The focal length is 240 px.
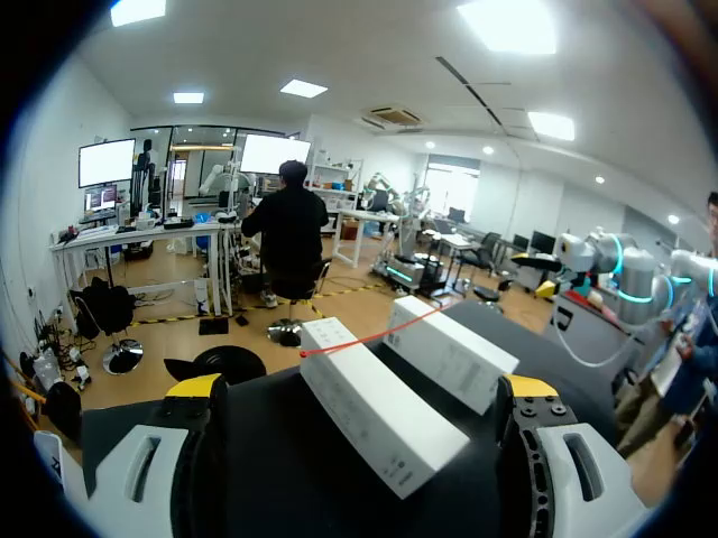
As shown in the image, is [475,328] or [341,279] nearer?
[475,328]

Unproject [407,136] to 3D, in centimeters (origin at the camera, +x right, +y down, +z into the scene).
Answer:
(94.0, -308.5, 447.2)

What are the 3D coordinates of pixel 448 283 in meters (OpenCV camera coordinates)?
(1.234, 0.084, 3.366)

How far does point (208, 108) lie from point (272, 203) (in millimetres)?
4208

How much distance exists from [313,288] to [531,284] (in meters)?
4.540

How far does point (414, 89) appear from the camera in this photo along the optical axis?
2325 millimetres

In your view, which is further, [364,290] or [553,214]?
[553,214]

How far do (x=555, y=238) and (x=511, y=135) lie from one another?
82.20 inches

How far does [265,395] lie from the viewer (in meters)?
0.328

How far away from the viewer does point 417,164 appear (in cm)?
601.5

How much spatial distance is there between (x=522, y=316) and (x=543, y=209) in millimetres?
2750

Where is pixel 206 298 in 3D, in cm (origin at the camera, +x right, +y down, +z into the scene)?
(-128.3, 17.4, 162.4)

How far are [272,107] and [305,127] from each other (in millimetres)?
883

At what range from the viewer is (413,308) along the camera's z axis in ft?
1.563

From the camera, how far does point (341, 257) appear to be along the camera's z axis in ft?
11.567

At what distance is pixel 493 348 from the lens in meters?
0.377

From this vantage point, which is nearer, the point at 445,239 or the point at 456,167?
the point at 445,239

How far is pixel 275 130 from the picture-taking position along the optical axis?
4701 millimetres

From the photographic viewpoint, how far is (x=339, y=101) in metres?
3.173

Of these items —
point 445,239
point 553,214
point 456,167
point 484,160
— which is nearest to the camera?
point 445,239

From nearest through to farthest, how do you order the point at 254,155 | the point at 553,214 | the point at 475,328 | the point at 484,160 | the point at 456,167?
the point at 475,328 < the point at 254,155 < the point at 553,214 < the point at 484,160 < the point at 456,167

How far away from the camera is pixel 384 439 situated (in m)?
0.216

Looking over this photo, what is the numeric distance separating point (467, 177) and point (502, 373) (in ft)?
20.010
